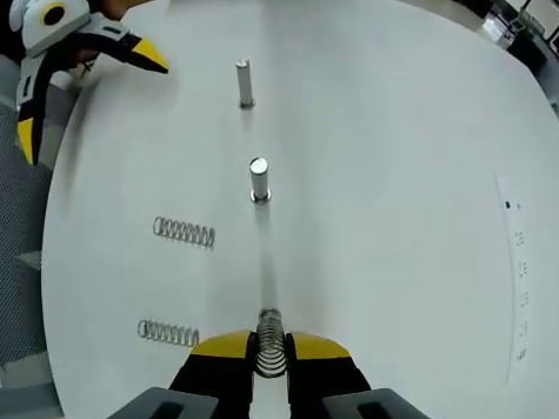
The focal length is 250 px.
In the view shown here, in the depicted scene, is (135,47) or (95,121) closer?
(135,47)

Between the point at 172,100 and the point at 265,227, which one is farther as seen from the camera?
the point at 172,100

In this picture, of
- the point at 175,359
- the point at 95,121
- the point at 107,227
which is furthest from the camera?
the point at 95,121

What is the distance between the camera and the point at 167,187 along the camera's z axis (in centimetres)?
21.1

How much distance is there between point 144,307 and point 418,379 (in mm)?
263

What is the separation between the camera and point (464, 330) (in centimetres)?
18.5

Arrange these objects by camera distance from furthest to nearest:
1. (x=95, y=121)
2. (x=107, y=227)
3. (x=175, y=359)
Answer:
1. (x=95, y=121)
2. (x=107, y=227)
3. (x=175, y=359)

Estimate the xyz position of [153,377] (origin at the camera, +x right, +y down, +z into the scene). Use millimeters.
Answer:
(-108, 145, 160)

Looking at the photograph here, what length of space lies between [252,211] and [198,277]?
0.071 meters

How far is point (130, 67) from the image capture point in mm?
261

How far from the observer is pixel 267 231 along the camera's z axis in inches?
8.05

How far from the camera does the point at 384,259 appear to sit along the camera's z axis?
20.3cm

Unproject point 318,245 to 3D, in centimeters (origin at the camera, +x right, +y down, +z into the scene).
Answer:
(3.2, 2.9, 20.3)

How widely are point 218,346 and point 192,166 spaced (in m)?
0.171

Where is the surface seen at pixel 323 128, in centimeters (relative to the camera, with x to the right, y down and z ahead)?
(4.4, -8.0, 23.7)

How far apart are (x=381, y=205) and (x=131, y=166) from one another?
0.245 meters

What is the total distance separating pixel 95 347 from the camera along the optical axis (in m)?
0.162

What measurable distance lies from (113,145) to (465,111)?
463 mm

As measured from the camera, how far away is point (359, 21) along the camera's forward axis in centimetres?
31.3

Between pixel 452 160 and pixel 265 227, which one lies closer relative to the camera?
pixel 265 227

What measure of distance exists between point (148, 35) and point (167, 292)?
0.379 metres

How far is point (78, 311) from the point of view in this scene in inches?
6.70

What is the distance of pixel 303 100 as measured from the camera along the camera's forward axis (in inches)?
9.73
